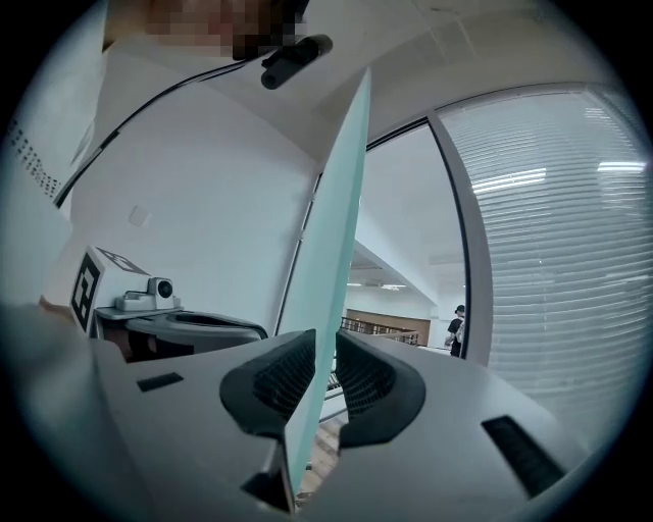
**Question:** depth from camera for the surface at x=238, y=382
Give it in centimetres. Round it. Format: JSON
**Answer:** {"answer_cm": 5}

